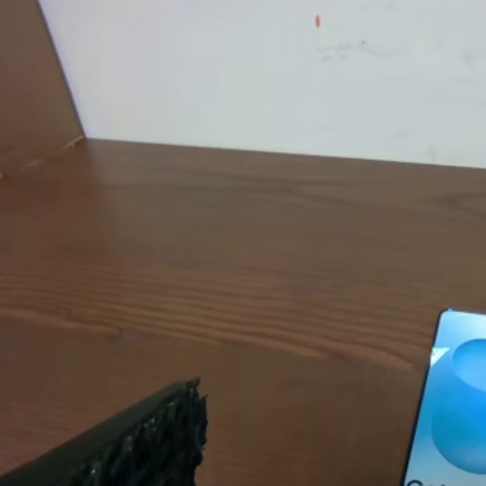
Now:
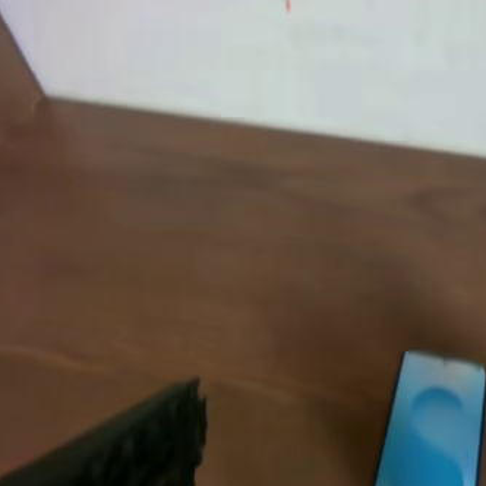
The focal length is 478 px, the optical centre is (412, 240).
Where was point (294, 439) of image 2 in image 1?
[315, 393]
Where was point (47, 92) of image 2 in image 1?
[88, 134]
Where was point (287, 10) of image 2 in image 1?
[317, 28]
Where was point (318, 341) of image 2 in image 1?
[343, 306]
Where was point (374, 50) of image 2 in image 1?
[397, 63]
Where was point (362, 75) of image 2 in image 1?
[386, 90]
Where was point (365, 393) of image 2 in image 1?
[398, 350]
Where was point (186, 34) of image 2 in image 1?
[223, 62]
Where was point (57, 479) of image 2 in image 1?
on the gripper
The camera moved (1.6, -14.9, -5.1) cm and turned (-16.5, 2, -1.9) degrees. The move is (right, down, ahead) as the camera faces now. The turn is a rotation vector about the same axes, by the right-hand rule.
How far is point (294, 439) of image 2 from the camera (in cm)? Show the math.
Match in image 1: (315, 393)
Lens distortion: small
Without the rotation = (315, 393) rotated by (16.5, -2, 1.9) degrees = (300, 248)
Disparity in y = 248 - 439 = -191 px
Pixels from centre = 248 - 240 = 8 px
Depth = (focal length × move down - pixels from centre × move ahead) / disparity = (478 × (-14.9) - 8 × (-5.1)) / (-191) = (-7122.2 - (-40.8)) / (-191) = -7081.4 / (-191) = 37.1 cm
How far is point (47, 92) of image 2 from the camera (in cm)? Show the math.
Match in image 1: (88, 134)
Lens distortion: too large to triangulate
Depth by eye ≈ 63.2 cm
